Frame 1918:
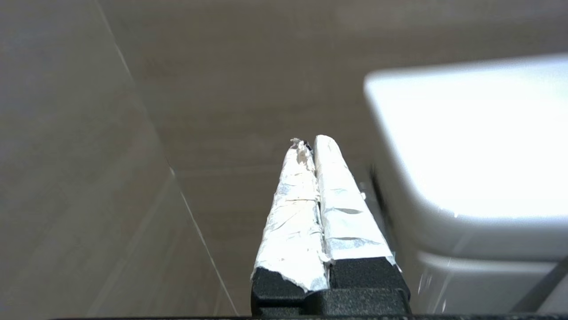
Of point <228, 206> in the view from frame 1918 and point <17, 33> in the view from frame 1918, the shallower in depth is point <17, 33> in the view from frame 1918.
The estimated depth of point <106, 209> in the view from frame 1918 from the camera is 31.5 cm.
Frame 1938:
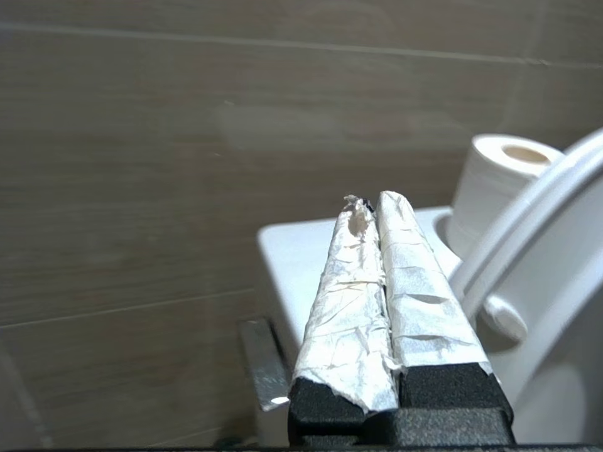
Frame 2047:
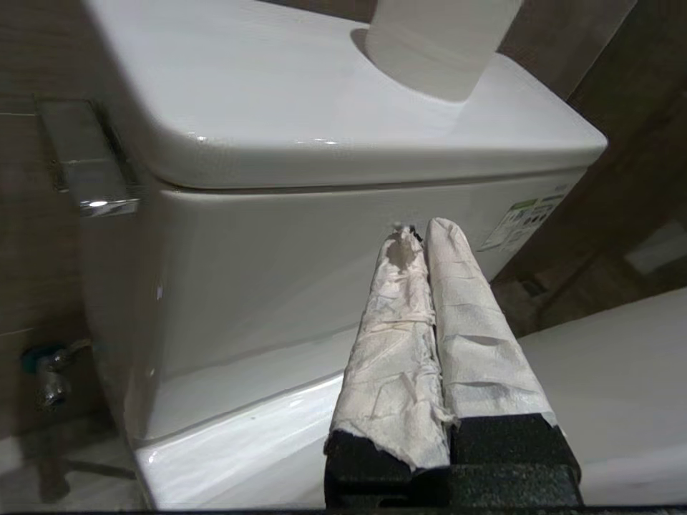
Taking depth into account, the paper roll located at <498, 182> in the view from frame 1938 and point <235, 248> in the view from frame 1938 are 32.2 cm apart.
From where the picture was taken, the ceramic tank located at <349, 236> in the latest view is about 31.0 cm away.
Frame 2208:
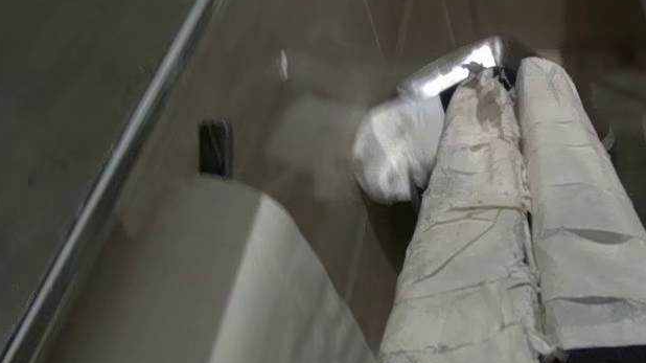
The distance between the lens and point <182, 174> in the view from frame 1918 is 44.8 cm.
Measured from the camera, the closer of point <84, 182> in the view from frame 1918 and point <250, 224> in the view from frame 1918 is point <84, 182> in the view from frame 1918.
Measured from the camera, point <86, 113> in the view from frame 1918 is 29.3 cm away.
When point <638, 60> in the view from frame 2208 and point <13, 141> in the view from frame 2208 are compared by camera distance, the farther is point <638, 60> in the view from frame 2208.
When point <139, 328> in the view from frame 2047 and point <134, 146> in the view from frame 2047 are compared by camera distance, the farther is point <139, 328> in the view from frame 2047.
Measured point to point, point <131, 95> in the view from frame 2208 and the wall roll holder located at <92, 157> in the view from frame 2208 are 2.0 cm apart.
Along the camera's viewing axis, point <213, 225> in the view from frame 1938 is 48.8 cm out.
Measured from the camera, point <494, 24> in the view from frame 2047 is 31.3 cm away.
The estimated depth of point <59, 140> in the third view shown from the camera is 23.4 cm.
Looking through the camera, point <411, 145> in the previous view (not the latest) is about 27.7 cm away.
